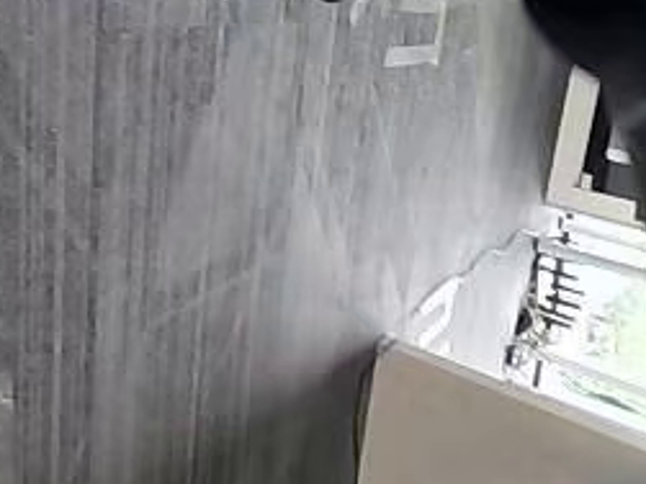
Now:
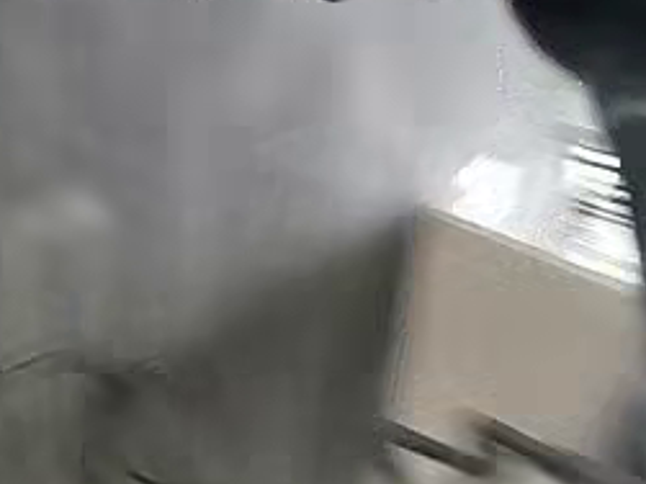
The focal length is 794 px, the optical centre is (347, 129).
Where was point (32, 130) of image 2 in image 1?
out of view
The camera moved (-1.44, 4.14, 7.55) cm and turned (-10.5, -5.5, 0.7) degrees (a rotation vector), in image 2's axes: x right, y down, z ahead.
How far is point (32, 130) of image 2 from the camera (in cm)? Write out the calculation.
Match in image 1: out of view, so can't triangulate
Depth by eye ≈ 83.4 cm
